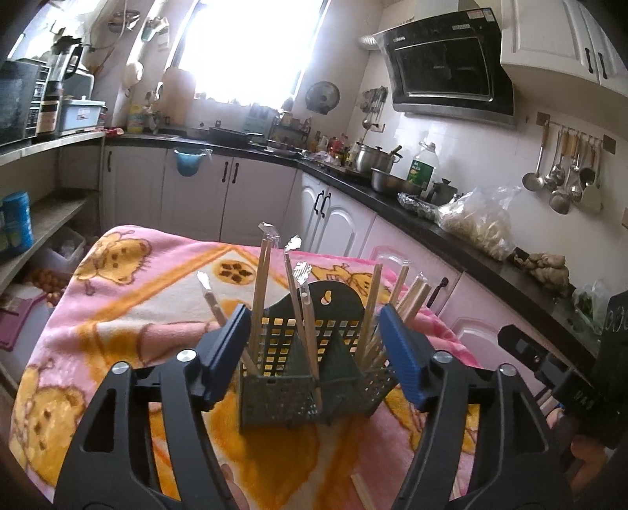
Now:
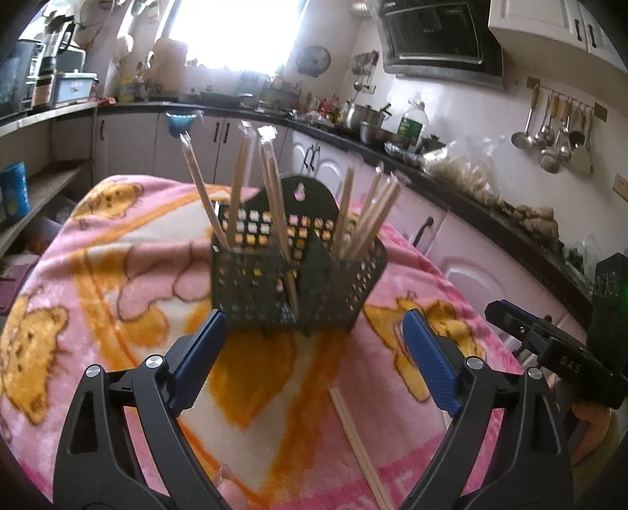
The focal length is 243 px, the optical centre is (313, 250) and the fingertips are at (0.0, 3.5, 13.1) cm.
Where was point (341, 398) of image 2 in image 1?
[361, 481]
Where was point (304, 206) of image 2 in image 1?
[330, 309]
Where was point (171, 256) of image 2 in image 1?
[186, 341]
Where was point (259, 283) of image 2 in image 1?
[287, 396]
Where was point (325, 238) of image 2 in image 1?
[349, 336]
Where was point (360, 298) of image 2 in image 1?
[381, 392]
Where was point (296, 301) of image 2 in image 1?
[321, 403]
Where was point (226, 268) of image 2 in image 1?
[255, 388]
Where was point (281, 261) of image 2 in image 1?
[311, 381]
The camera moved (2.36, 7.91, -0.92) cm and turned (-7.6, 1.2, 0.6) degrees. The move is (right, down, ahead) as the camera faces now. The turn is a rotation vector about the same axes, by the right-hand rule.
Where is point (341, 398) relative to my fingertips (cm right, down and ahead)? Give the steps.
In image 1: (361, 481)
Lens distortion: too large to triangulate
Depth ≈ 21.2 cm
Right of the camera ≈ 2.8 cm
Down from the camera ≈ 15.0 cm
Offset = (right, down, depth) - fingertips = (2.8, 15.0, 21.2) - (0.0, 3.5, 13.1) = (2.8, 11.5, 8.1) cm
If I closed now, would that point be between the fingertips? no
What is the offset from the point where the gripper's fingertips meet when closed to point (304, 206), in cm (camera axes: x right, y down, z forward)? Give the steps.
In image 1: (330, 309)
Lens distortion: small
Without the rotation = (330, 309) rotated by (7.6, -1.2, -0.6) degrees = (325, 276)
Parallax in y = 276 - 206 = 70 px
Pixels from centre = 276 - 250 = 26 px
Depth = (focal length · move down - pixels from centre · move ahead) / parallax = (243 · 7.91 - 26 · (-0.92)) / 70 = (1922.13 - (-23.92)) / 70 = 1946.05 / 70 = 27.8 cm
Right of the camera = (x - centre x) · depth / focal length = (304 - 313) · 27.8 / 243 = -1.0 cm
Down from the camera = (y - centre y) · depth / focal length = (206 - 250) · 27.8 / 243 = -5.0 cm
Offset = (right, down, depth) - fingertips = (-1.0, -5.0, 27.8) - (0.0, 3.5, 13.1) = (-1.0, -8.5, 14.7) cm
If I closed now, would that point be between the fingertips? no
